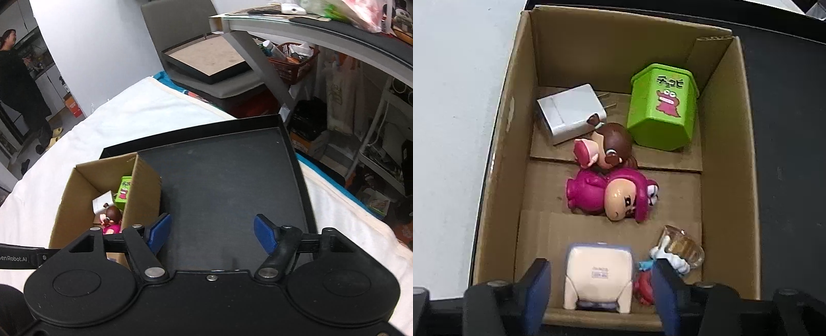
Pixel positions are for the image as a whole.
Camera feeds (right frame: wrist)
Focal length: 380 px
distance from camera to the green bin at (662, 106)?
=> 27.2 centimeters
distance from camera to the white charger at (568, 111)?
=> 29.0 centimeters
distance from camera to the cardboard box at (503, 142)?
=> 21.4 centimeters
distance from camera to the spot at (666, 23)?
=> 24.9 centimeters
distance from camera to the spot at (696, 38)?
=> 25.9 centimeters
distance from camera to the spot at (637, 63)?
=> 29.1 centimeters
